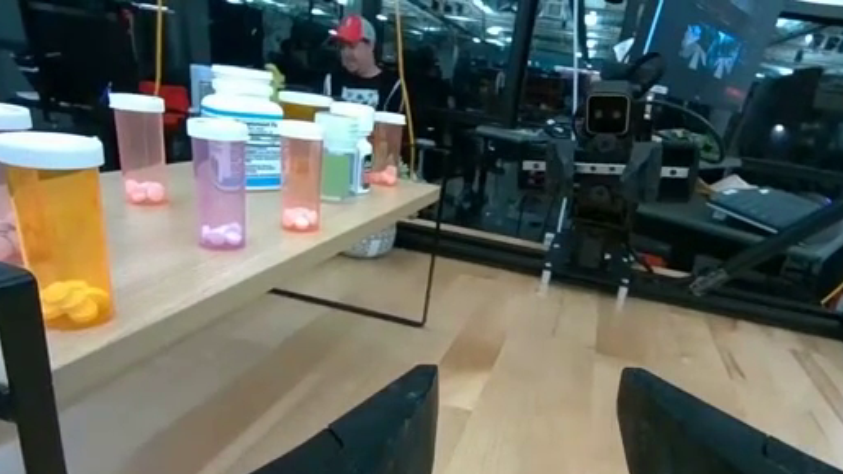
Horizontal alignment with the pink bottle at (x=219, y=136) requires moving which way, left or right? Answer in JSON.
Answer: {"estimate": "left"}
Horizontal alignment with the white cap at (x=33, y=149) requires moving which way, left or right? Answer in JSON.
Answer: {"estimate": "left"}
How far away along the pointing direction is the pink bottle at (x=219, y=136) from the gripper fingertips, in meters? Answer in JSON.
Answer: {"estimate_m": 0.191}
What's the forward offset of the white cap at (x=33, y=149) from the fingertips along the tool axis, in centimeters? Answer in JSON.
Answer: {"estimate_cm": 9.6}
